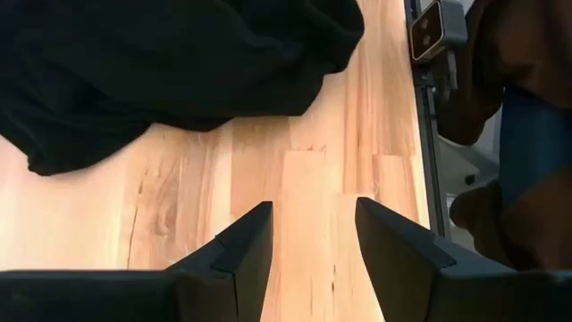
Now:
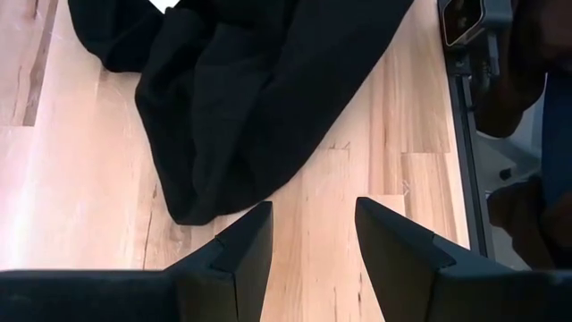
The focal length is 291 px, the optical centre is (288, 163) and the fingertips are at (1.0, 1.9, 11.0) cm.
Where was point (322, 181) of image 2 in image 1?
[300, 180]
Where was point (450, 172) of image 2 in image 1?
[415, 174]
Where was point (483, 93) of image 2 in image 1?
[444, 103]
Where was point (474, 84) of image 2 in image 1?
[436, 95]
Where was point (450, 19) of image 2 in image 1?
[417, 36]
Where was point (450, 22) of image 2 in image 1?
[417, 39]
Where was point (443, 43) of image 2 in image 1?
[411, 57]
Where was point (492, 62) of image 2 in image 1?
[452, 76]
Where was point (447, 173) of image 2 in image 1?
[412, 175]
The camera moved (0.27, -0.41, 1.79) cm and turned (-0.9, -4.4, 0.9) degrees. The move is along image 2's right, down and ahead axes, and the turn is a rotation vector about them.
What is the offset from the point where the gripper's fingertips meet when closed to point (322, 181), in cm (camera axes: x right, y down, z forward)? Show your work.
In image 1: (300, 180)
Lens distortion: small
Corrected for the turn = (300, 180) rotated by (0.9, 4.4, -0.9) degrees = (323, 175)
Parallax in y = 175 − 181 = -6 px, too small to triangulate
Estimated depth ≈ 24.3 cm
Right of the camera = (x − centre x) × depth ÷ focal length = (322 − 288) × 24.3 ÷ 291 = 2.8 cm
Down from the camera = (y − centre y) × depth ÷ focal length = (181 − 163) × 24.3 ÷ 291 = 1.5 cm
Offset = (right, down, depth) − fingertips = (2.8, 1.5, 24.3) − (1.0, 1.9, 11.0) = (1.8, -0.4, 13.3) cm
Between the fingers? no
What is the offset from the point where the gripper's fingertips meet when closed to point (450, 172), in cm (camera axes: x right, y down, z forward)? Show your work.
In image 1: (415, 174)
Lens distortion: small
Corrected for the turn = (415, 174) rotated by (0.9, 4.4, -0.9) degrees = (443, 168)
Parallax in x = 443 − 450 = -7 px, too small to triangulate
Estimated depth ≈ 25.2 cm
Right of the camera ≈ 14.2 cm
Down from the camera ≈ 0.7 cm
Offset = (right, down, depth) − fingertips = (14.2, 0.7, 25.2) − (1.0, 1.9, 11.0) = (13.2, -1.2, 14.2) cm
Between the fingers? no
